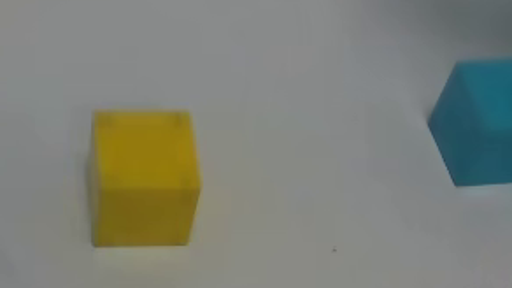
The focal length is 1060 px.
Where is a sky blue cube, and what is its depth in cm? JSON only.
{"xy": [498, 123], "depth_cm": 44.7}
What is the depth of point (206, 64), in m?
0.511
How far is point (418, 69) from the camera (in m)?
0.518
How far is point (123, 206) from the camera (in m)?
0.418
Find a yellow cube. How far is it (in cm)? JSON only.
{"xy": [144, 176], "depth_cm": 41.2}
